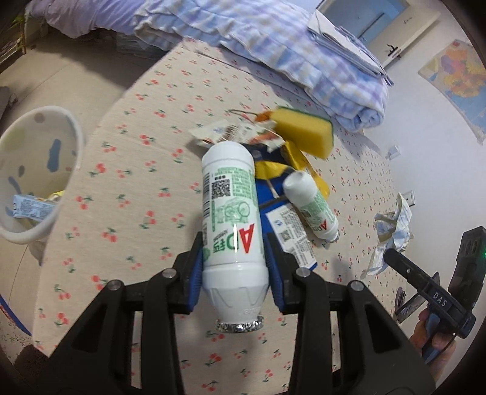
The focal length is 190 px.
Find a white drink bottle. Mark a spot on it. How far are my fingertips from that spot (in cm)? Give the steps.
Where the fingertips would meet: pixel (235, 240), depth: about 13.1 cm
White drink bottle: pixel (230, 212), depth: about 9.6 cm
Forward = object depth - fingertip depth = 9.6 - 13.1 = -3.5 cm
Right of the fingertips: about -0.2 cm
Down from the fingertips: about -2.4 cm
Distance = sqrt(forward^2 + right^2 + down^2) = sqrt((-3.5)^2 + (-0.2)^2 + (-2.4)^2) = 4.2 cm
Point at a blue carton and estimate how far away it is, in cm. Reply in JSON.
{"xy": [289, 230], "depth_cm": 19.3}
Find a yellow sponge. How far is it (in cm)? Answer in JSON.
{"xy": [307, 130], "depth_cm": 21.5}
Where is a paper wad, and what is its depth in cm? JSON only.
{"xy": [391, 230], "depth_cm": 15.0}
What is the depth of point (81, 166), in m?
0.144
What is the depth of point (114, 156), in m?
0.165
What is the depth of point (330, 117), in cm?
40.4
